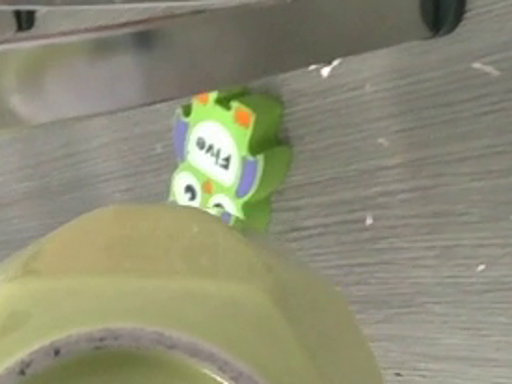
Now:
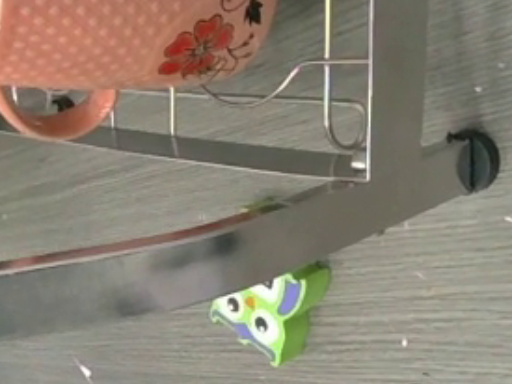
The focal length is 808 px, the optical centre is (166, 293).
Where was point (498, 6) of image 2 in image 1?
out of view
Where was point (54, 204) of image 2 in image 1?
hidden
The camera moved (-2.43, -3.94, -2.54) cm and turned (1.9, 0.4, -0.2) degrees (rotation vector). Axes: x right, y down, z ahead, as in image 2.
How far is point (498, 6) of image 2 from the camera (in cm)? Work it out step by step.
In image 1: out of view, so can't triangulate
Depth ≈ 27.7 cm
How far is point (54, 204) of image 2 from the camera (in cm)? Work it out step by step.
In image 1: hidden, so can't triangulate
Depth ≈ 52.9 cm
